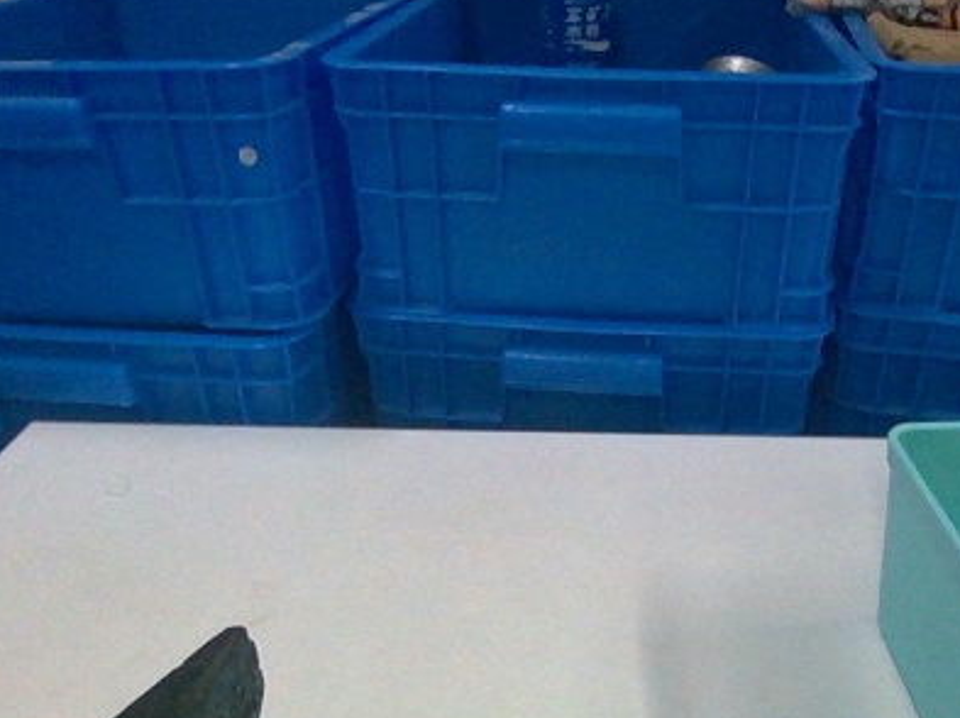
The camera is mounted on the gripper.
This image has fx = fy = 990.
The box seen at [951, 614] lies ahead of the gripper tips, along the gripper axis, by 202 millimeters.
Aligning the TCP with the box seen at [951, 614] requires a shift to the right.
